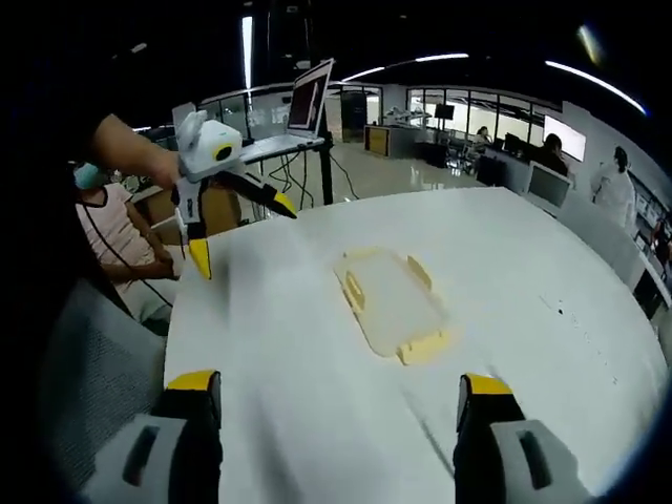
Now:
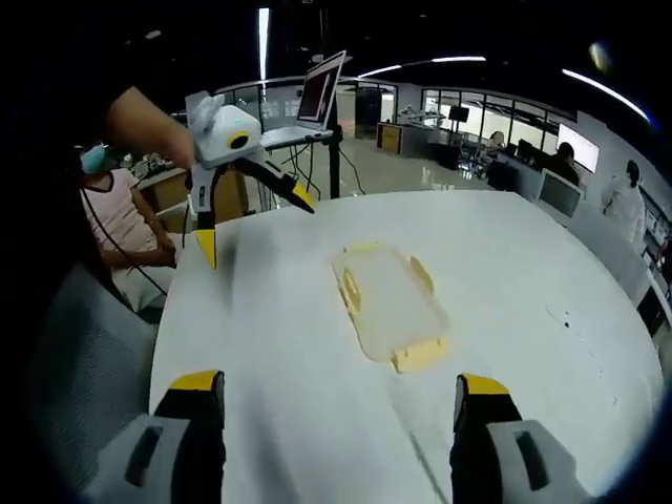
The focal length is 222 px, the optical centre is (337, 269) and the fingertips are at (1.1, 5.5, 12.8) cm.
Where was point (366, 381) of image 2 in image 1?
[373, 375]
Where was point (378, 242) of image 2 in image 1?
[377, 246]
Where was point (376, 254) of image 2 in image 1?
[376, 258]
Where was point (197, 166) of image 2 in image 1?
[183, 180]
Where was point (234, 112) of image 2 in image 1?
[217, 127]
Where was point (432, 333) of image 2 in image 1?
[433, 327]
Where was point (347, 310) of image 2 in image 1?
[351, 309]
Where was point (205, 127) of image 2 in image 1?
[190, 141]
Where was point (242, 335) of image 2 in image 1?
[248, 340]
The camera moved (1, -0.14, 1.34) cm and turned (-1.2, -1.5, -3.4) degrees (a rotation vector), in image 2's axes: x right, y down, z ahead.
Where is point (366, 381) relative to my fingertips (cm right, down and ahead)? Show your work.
In image 1: (373, 375)
Lens distortion: small
Without the rotation = (373, 375) rotated by (1.2, 1.5, 3.4) degrees = (372, 372)
Parallax in y = 372 − 381 = -9 px, too small to triangulate
Estimated depth ≈ 19.2 cm
Right of the camera ≈ 2.8 cm
Down from the camera ≈ 10.8 cm
Offset = (right, down, depth) − fingertips = (2.8, 10.8, 19.2) − (1.1, 5.5, 12.8) = (1.7, 5.3, 6.4) cm
Would closing now pinch that exact spot? no
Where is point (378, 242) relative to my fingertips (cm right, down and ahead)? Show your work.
In image 1: (377, 246)
Lens distortion: small
Without the rotation = (377, 246) rotated by (1.2, 1.5, 3.4) degrees = (385, 244)
Parallax in x = 385 − 378 = 7 px, too small to triangulate
Estimated depth ≈ 37.1 cm
Right of the camera ≈ 7.0 cm
Down from the camera ≈ -4.6 cm
Offset = (right, down, depth) − fingertips = (7.0, -4.6, 37.1) − (1.1, 5.5, 12.8) = (5.9, -10.1, 24.3) cm
Would closing now pinch that exact spot? no
